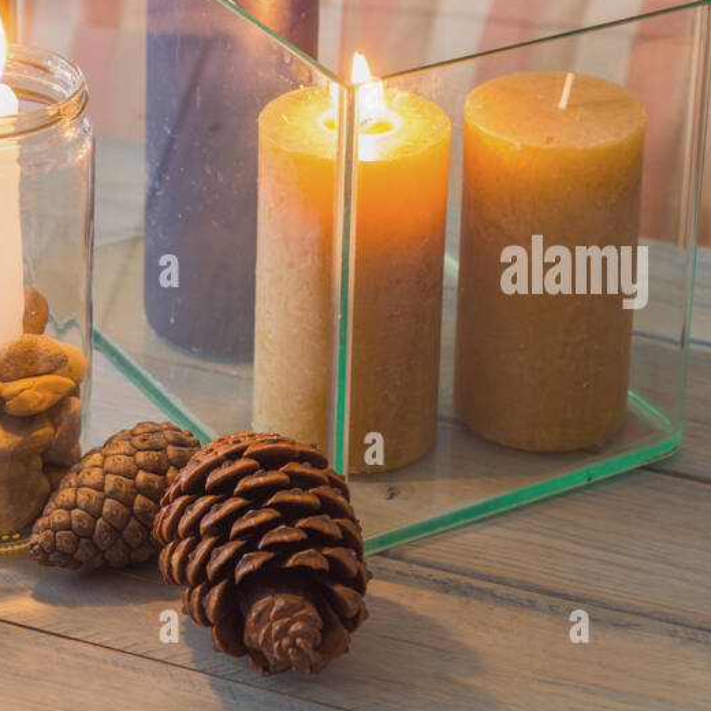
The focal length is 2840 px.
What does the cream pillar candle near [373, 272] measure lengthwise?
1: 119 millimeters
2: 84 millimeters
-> 1
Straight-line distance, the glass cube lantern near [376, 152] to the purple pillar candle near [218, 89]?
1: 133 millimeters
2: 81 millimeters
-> 2
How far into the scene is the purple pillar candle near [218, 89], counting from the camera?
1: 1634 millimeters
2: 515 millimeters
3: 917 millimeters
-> 3
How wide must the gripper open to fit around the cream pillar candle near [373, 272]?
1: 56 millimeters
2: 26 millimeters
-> 1
